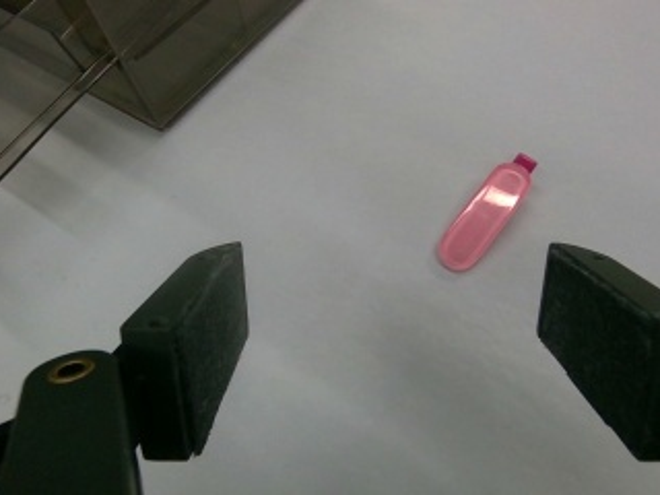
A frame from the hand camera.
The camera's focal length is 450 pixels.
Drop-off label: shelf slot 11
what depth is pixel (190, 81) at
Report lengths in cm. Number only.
19.6
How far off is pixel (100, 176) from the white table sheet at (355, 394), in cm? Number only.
13.7
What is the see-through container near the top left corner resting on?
A pale, flat surface
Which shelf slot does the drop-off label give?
The label gives shelf slot 11.
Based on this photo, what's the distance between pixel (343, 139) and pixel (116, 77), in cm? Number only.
9.1
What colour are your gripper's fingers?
Your gripper's fingers are a very dark, nearly black colour.
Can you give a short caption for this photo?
A robot's open gripper above a pale surface with a small glossy object and a clear, smoky container.
